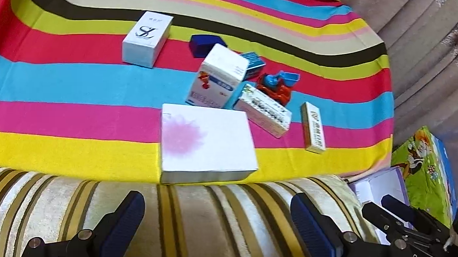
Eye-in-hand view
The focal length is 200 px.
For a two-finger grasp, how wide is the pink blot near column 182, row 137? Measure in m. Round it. About 0.04 m.
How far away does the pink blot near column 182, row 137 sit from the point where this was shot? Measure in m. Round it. About 0.17 m.
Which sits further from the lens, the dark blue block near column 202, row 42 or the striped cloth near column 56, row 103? The dark blue block.
